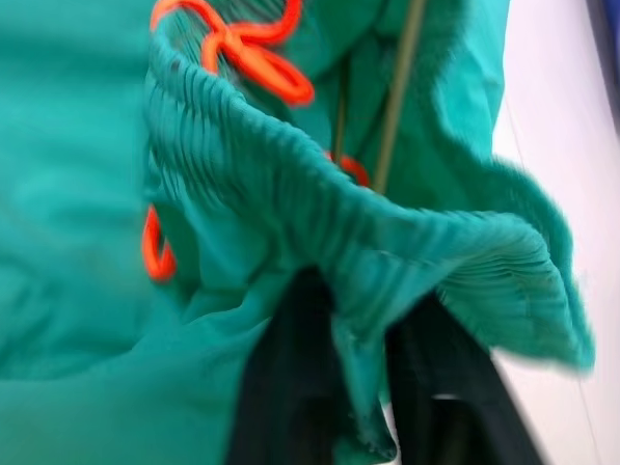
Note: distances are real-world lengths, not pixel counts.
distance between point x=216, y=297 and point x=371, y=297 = 6.1 cm
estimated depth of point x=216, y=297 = 11.4 cm
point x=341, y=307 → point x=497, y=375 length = 2.6 cm
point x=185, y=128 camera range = 10.1 cm
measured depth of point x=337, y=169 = 6.6 cm
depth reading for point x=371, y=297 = 6.6 cm
